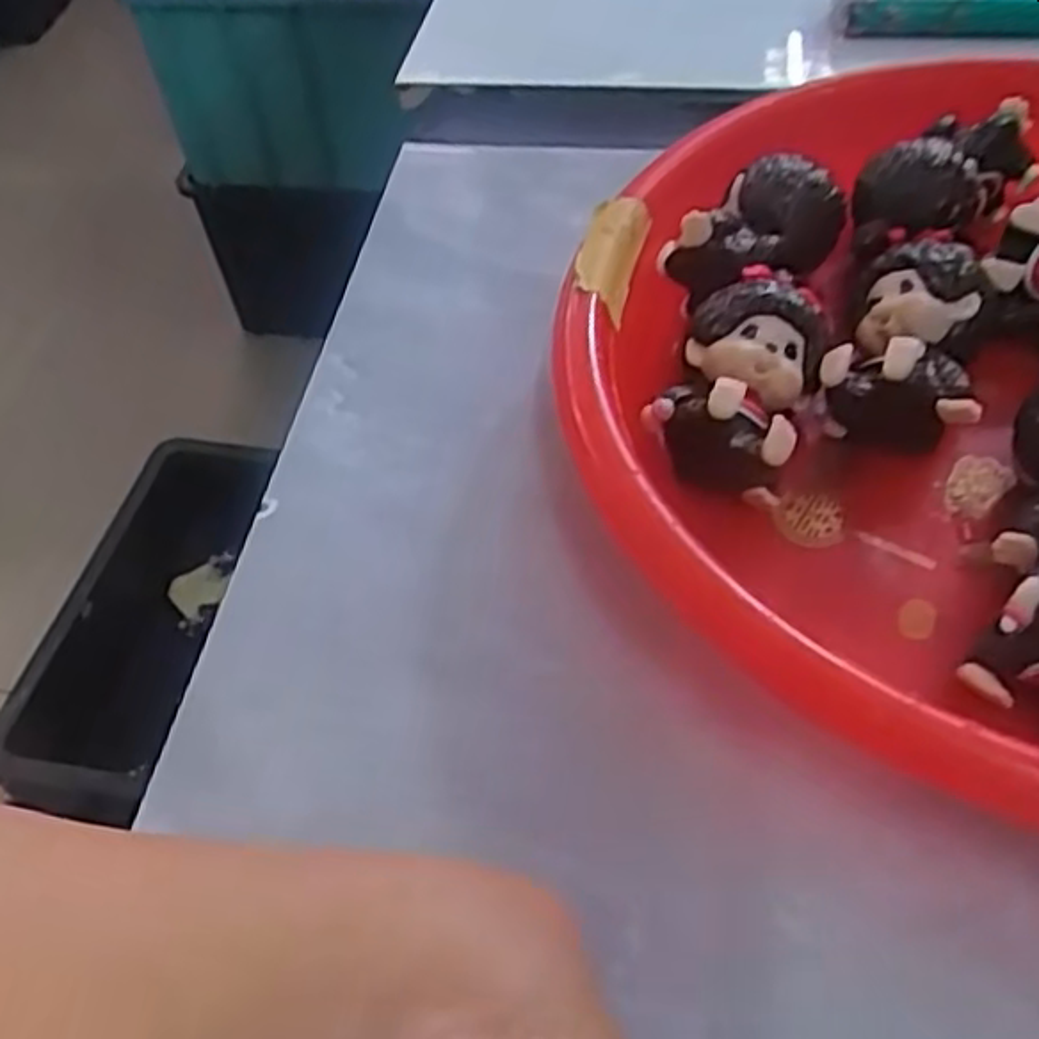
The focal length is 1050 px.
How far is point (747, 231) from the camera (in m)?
0.200
